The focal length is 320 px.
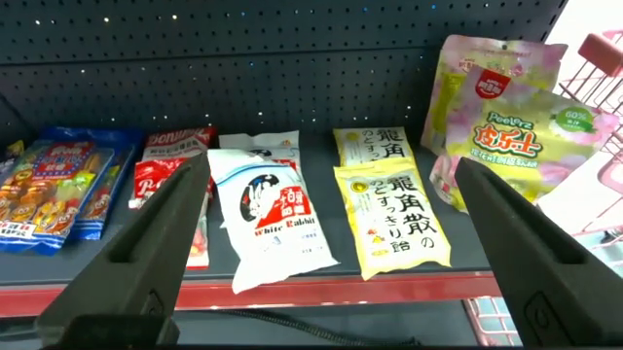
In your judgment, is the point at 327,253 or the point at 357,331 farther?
the point at 357,331

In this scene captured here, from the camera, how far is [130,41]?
0.46 m

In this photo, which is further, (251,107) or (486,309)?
(486,309)

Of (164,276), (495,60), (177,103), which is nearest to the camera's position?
(164,276)

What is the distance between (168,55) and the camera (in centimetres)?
47.9

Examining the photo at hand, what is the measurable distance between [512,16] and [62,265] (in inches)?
28.19

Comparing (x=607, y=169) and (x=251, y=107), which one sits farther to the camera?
(x=607, y=169)

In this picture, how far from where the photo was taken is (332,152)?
1.834ft

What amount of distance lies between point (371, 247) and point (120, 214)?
376 millimetres

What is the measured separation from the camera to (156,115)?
1.820ft

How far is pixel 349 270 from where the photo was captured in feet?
1.35

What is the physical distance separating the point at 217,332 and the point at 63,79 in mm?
581

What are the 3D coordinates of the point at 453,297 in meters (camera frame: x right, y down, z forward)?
(0.189, 0.154, 0.421)

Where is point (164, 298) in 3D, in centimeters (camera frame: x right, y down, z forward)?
(-3.9, 3.2, 8.5)

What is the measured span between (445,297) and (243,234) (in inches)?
10.96

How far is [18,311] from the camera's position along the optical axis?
0.42m

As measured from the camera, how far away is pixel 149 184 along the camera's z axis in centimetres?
47.9

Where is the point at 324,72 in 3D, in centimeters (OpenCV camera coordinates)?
(2.3, -17.2, 50.8)

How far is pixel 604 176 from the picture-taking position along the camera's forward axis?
2.367ft

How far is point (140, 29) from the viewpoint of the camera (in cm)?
45.1

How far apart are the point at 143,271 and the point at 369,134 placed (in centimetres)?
51.9

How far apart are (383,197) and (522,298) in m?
0.38

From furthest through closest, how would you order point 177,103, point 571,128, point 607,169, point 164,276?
point 607,169, point 177,103, point 571,128, point 164,276
